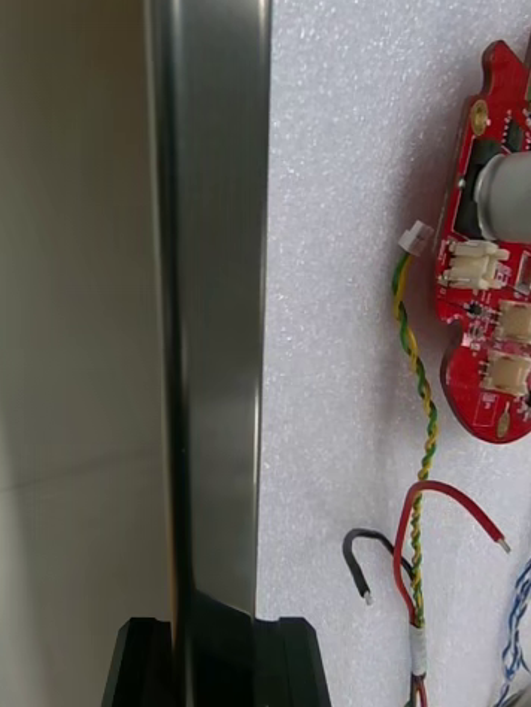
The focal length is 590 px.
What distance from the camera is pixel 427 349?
6.89 inches

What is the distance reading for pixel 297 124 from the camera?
0.122 m

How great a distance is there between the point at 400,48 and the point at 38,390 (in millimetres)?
106

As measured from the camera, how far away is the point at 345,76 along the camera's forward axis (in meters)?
0.125

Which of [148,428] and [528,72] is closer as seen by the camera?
[148,428]

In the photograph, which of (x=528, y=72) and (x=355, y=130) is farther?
(x=528, y=72)

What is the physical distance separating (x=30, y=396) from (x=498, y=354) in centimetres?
12.0

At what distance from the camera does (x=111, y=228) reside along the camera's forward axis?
10.8 centimetres

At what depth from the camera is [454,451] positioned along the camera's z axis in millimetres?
203

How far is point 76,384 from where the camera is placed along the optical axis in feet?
0.380

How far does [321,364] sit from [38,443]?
0.236ft

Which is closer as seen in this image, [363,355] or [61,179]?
[61,179]

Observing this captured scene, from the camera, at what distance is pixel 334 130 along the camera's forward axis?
0.420ft

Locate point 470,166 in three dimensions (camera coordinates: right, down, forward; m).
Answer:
(0.050, -0.046, 0.148)

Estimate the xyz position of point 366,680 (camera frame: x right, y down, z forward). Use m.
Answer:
(0.039, 0.127, 0.231)

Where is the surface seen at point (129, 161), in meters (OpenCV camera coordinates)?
(-0.025, -0.035, 0.105)

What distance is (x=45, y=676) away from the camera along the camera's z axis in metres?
0.140

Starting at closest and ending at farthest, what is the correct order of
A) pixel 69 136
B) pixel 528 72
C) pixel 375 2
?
1. pixel 69 136
2. pixel 375 2
3. pixel 528 72

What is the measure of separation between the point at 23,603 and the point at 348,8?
0.475 feet

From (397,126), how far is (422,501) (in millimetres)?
124

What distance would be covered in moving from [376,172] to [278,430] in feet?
0.221

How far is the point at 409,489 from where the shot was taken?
7.75 inches

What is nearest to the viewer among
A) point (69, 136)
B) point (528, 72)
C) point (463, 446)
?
point (69, 136)
